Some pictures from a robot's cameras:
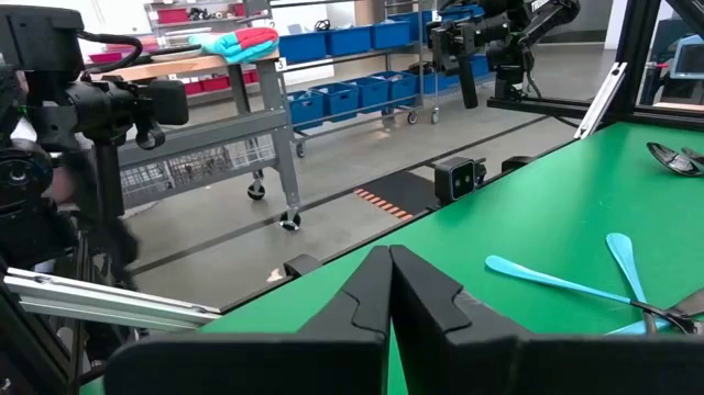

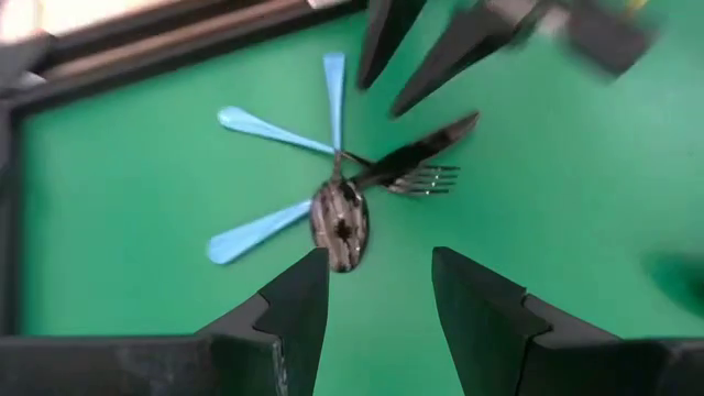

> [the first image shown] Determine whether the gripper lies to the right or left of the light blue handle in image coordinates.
left
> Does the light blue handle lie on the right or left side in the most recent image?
left
